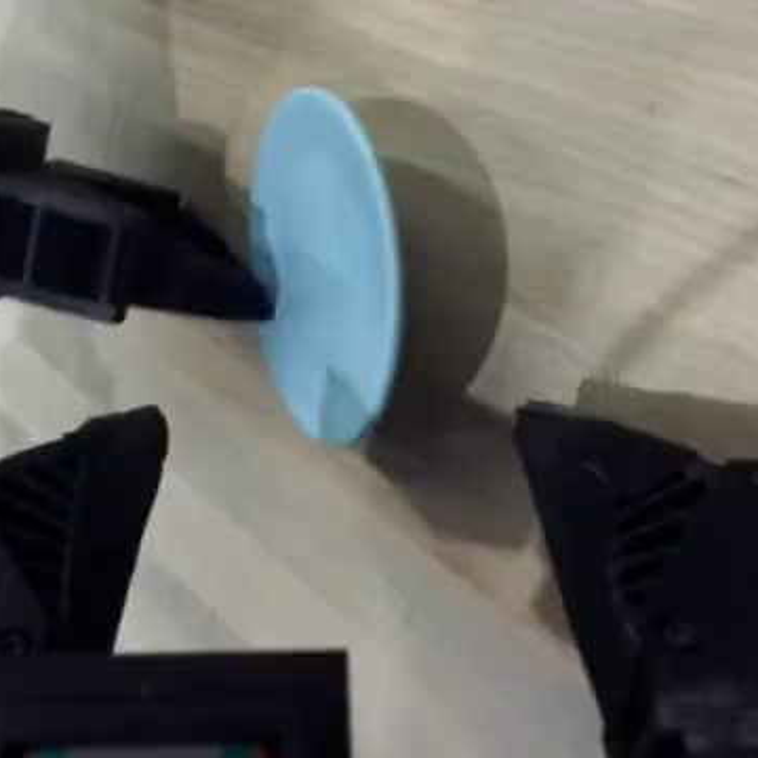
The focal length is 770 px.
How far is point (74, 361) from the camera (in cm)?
38.5
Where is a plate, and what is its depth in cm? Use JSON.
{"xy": [327, 255], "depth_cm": 25.7}
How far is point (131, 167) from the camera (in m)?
0.343
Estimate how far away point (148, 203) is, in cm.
30.7
